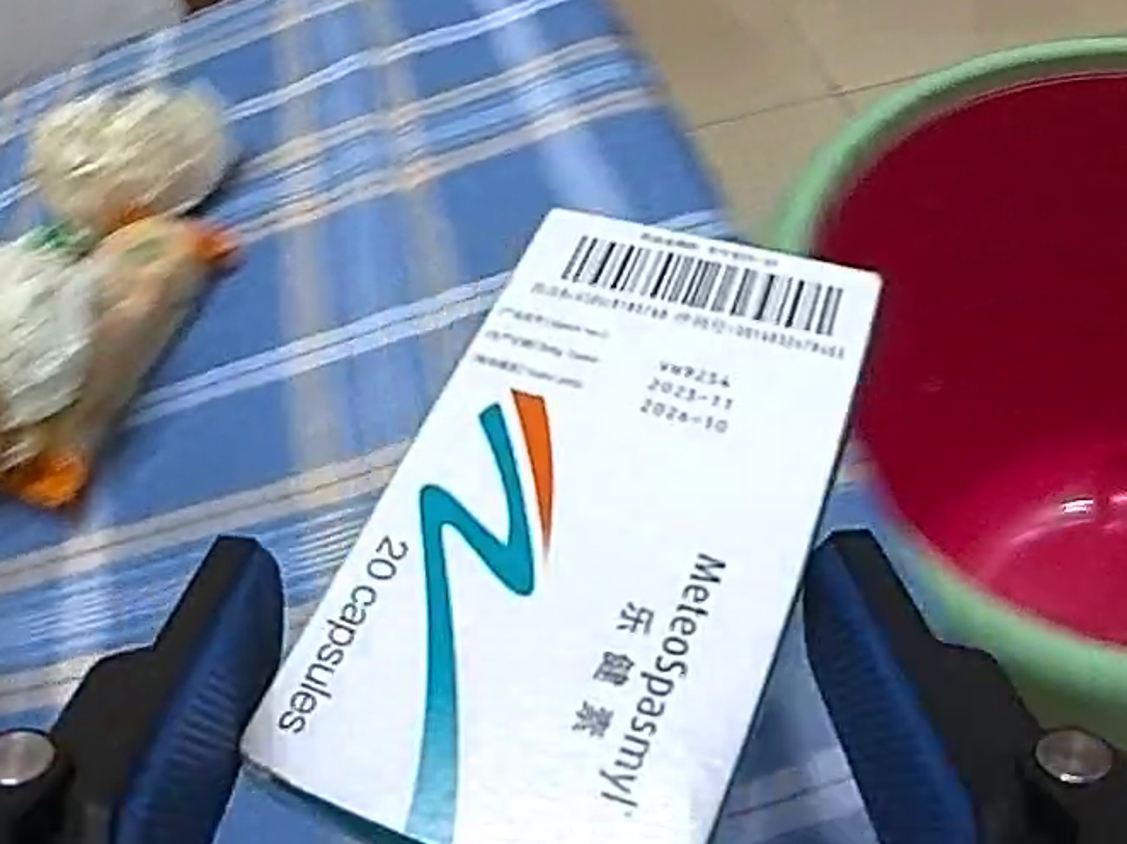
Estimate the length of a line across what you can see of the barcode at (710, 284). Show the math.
True span ≈ 3.6 cm
Opposite edges: (571, 256), (838, 310)
Span in the image = √((838 - 571)² + (310 - 256)²) = 272 px
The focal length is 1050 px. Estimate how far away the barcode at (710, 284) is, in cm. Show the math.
Depth = focal length · true span / span in the image = 1050 · 3.6 / 272 = 13.9 cm
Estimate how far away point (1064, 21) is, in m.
1.308
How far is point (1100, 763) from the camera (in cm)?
7.2
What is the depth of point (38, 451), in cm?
24.6
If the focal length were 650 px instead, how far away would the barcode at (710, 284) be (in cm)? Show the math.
Depth = focal length · true span / span in the image = 650 · 3.6 / 272 = 8.6 cm
